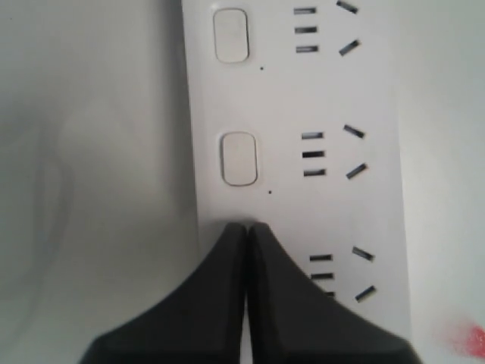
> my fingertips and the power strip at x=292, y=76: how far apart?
My estimate: 6.6 cm.
